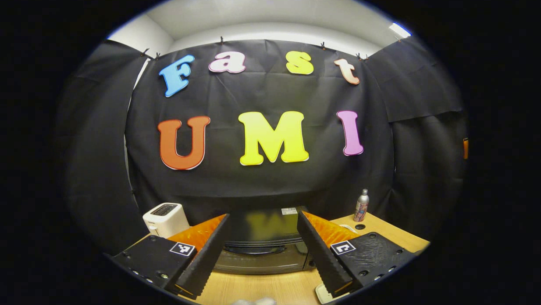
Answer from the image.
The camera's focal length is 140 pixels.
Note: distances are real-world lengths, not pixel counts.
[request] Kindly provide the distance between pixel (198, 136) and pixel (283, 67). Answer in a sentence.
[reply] The vector from pixel (198, 136) to pixel (283, 67) has a length of 64.5cm.
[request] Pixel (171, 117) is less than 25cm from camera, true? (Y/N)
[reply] N
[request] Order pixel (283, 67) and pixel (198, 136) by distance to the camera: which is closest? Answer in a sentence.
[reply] In this photo, of pixel (283, 67) and pixel (198, 136), the one closer to the camera is pixel (198, 136).
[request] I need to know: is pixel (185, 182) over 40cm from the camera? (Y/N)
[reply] Y
